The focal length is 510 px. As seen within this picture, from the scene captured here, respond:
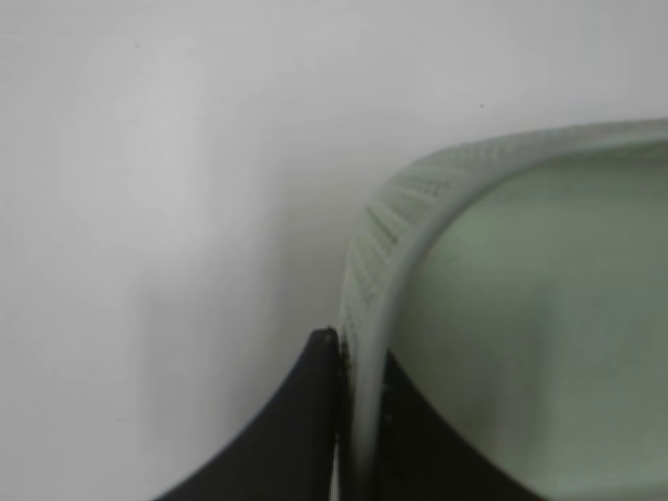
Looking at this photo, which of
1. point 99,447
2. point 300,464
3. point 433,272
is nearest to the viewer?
point 300,464

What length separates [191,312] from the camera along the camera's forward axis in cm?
21.2

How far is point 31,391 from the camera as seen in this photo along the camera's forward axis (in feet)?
0.664

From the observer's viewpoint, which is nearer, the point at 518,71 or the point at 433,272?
the point at 433,272

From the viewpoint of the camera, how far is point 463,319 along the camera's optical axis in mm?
179

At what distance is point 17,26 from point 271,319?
0.469 ft

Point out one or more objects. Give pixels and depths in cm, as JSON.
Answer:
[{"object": "basket", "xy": [522, 314], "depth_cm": 18.2}]

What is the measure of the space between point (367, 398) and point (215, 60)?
0.501 ft

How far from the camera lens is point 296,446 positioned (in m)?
0.074

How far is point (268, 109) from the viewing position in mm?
205

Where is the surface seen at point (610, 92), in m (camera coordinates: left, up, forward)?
(-0.128, 0.065, 0.240)

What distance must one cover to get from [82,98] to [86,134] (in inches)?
0.50

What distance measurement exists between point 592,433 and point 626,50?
0.555 feet

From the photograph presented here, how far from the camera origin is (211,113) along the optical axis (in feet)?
0.655

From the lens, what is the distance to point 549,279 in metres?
0.182

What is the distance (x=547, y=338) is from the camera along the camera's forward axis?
0.184m

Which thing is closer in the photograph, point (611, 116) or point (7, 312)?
point (7, 312)

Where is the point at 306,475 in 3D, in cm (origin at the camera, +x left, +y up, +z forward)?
(0.4, -3.2, 6.7)
